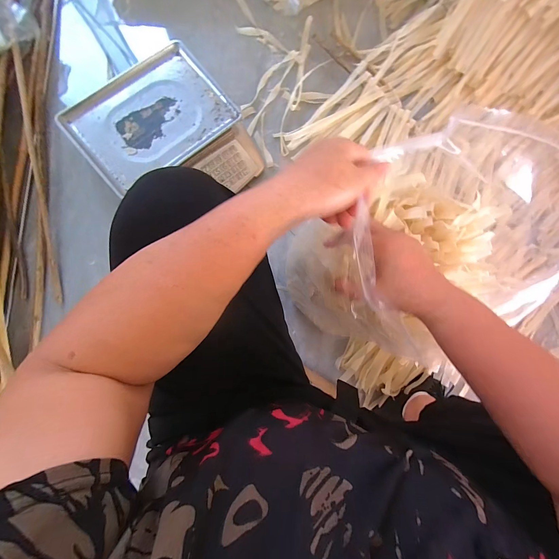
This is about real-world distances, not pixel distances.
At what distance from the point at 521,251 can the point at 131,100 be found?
107.1cm

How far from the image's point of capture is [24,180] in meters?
0.64

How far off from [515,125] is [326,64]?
594 millimetres

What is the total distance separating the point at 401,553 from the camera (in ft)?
0.51

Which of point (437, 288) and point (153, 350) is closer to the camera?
point (153, 350)

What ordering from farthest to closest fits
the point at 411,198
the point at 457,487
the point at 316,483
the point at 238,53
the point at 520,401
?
the point at 238,53 → the point at 411,198 → the point at 520,401 → the point at 457,487 → the point at 316,483

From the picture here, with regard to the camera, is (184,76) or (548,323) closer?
(184,76)

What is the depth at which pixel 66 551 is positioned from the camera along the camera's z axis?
0.368ft

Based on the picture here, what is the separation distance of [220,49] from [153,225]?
0.75m

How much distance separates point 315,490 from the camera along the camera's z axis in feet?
0.51

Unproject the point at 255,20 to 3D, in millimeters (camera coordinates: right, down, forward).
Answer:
(-67, -739, 765)

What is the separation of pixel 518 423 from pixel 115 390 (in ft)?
1.08

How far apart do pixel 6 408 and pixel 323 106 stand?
86.6 cm

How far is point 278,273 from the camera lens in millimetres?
707

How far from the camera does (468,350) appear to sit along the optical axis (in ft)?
0.82

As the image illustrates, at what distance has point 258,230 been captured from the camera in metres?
0.20

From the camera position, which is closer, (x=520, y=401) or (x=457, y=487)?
(x=457, y=487)

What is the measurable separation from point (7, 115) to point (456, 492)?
101.9 centimetres

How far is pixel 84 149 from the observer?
576 millimetres

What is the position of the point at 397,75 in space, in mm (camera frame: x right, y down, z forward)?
(351, -604, 795)

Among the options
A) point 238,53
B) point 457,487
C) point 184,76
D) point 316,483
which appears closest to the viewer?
point 316,483

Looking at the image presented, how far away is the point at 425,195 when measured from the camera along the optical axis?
438 mm

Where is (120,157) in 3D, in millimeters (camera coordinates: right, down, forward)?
(-354, -272, 596)
